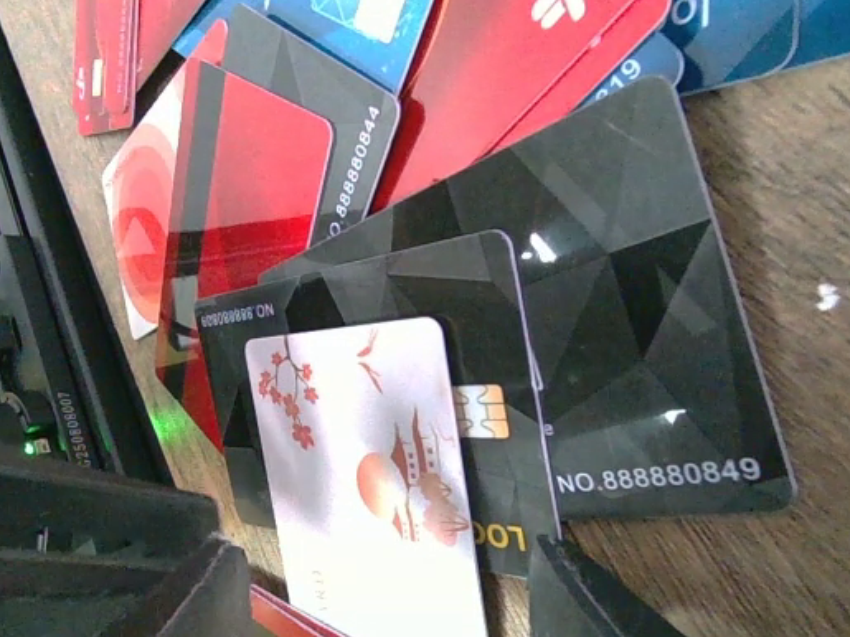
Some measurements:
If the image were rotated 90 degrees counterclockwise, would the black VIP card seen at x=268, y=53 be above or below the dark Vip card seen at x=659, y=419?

below

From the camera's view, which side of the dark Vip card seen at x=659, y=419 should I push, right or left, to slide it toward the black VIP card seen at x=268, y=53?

right

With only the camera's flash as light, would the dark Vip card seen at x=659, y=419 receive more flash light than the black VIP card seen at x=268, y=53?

yes

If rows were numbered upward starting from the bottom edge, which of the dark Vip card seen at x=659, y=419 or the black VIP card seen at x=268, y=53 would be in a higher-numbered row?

the black VIP card

